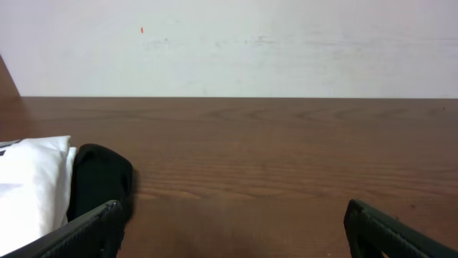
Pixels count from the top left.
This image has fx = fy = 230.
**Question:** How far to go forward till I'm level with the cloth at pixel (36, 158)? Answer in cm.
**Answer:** 14.5

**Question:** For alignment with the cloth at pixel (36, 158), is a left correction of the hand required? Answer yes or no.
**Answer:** yes

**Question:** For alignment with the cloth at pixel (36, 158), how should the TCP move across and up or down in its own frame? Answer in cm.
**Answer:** left: 21.7, then down: 7.0

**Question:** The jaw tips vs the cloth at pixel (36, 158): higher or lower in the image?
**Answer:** lower

